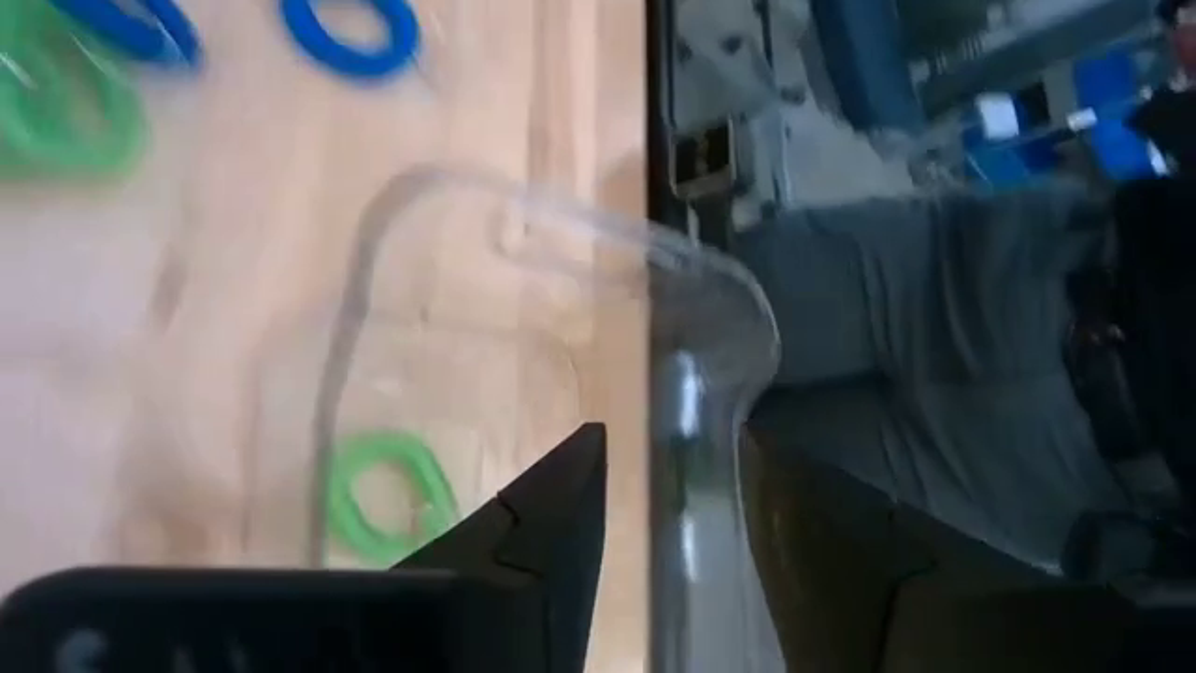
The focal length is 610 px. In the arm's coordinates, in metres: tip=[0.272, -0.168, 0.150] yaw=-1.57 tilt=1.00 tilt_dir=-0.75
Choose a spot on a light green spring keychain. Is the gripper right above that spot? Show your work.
Light green spring keychain: at (71, 118)
Where the gripper would land: (313, 491)
Error right in the image ~ -0.088 m
Error up in the image ~ 0.103 m
Image right, in the arm's axes = (cos(yaw), sin(yaw)) = (cos(-1.57), sin(-1.57)) = (0.001, -1.000)
Image up, in the arm's axes = (-sin(yaw), cos(yaw)) = (1.000, 0.001)
Move = error right * image right + error up * image up = -0.088 * (0.001, -1.000) + 0.103 * (1.000, 0.001) = (0.103, 0.088) m
New position = tip + move = (0.272, -0.168) + (0.103, 0.088) = (0.375, -0.080) m
Length of the move = sqrt(0.103**2 + 0.088**2) = 0.135 m
Lined up (within 0.02 m)? 0.135 >= 0.02, so no
